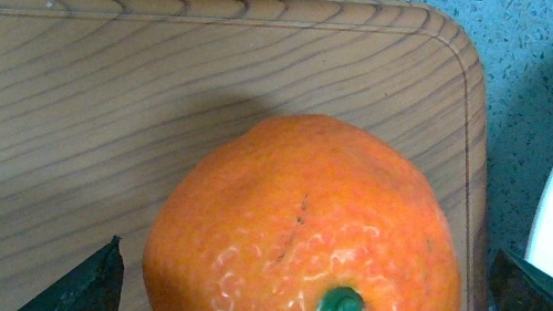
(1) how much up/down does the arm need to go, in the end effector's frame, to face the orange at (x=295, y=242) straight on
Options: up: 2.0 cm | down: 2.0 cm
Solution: up: 2.0 cm
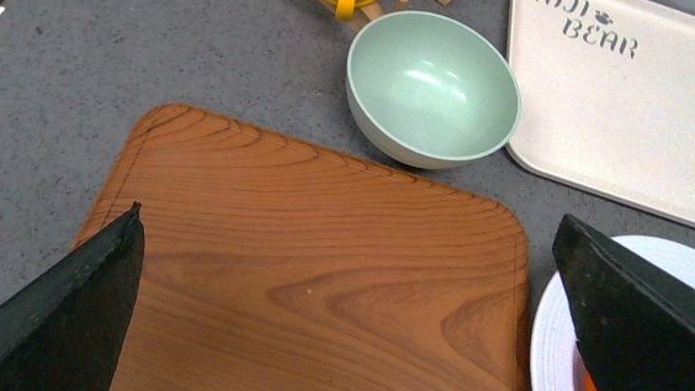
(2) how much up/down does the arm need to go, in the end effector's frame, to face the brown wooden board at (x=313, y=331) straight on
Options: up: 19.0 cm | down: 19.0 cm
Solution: down: 19.0 cm
